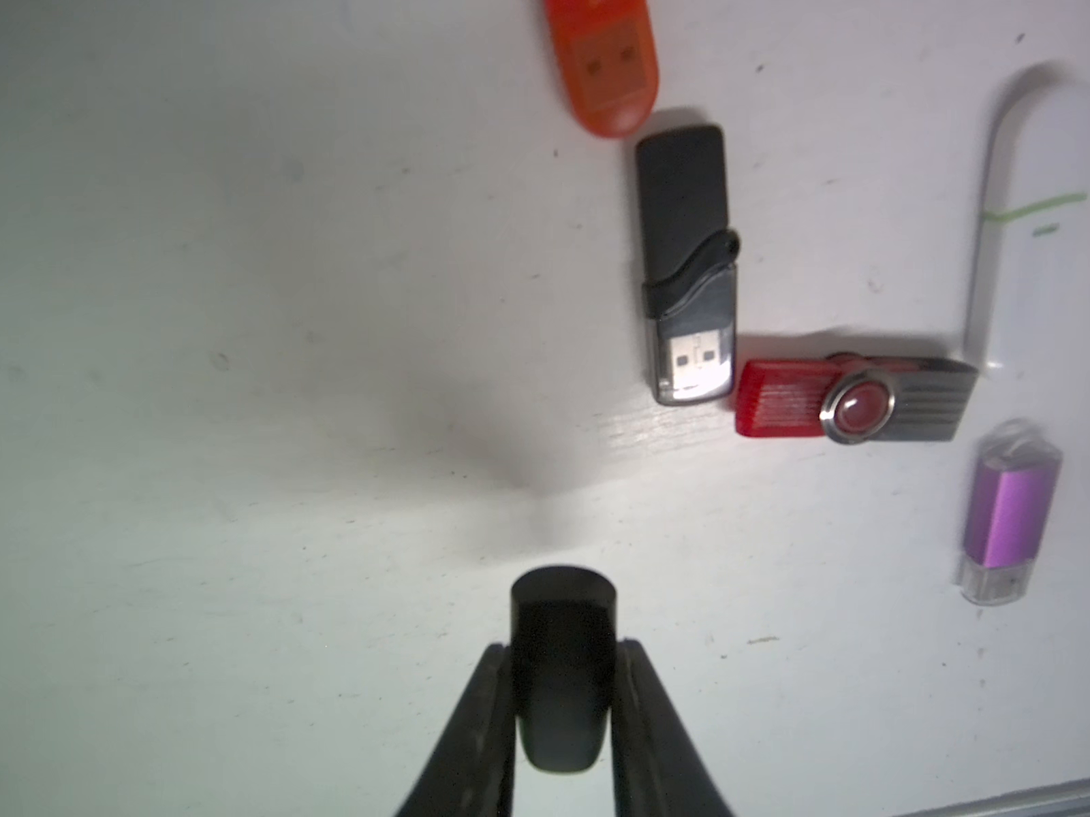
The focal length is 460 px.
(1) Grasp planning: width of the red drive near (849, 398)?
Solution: It's about 1.9 cm across.
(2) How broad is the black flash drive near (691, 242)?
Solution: I'd say 1.9 cm.
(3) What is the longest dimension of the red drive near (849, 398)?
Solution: It's 5.4 cm long.
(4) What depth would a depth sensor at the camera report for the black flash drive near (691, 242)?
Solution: Somewhere near 9.4 cm.
